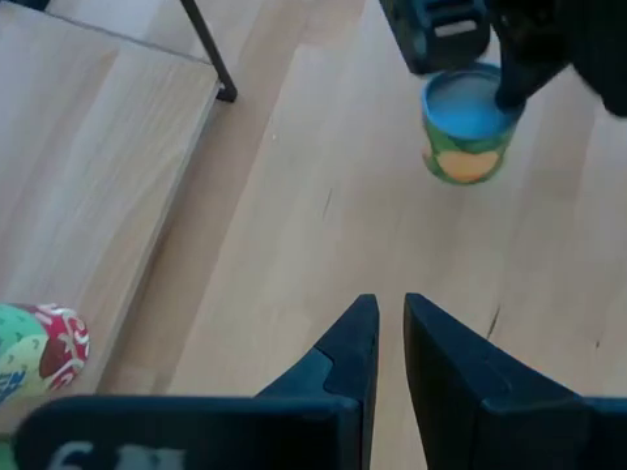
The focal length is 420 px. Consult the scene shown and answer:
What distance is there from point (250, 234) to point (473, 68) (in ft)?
0.715

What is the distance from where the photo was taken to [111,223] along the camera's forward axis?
0.336 metres

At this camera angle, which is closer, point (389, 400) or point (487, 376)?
point (487, 376)

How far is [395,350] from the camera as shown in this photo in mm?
345

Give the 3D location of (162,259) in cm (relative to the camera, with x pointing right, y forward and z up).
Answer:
(-12.8, 37.3, -2.1)

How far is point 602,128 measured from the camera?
0.367 meters

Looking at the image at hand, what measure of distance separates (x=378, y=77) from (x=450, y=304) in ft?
0.711

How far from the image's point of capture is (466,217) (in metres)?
0.361

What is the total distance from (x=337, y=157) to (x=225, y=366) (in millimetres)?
202

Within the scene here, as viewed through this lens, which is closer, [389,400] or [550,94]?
[389,400]

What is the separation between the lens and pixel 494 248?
1.162ft

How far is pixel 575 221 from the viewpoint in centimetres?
35.3

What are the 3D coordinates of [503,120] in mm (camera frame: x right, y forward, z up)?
(122, 263, 74)

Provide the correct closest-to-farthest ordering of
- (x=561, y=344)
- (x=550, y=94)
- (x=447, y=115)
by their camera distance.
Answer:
1. (x=447, y=115)
2. (x=561, y=344)
3. (x=550, y=94)

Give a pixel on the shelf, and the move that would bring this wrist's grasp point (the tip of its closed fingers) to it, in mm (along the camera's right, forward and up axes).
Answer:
[71, 184], offset (-206, 235, 59)

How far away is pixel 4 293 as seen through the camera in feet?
1.085

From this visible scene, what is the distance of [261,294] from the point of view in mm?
361

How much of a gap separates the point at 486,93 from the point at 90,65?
1.024 feet
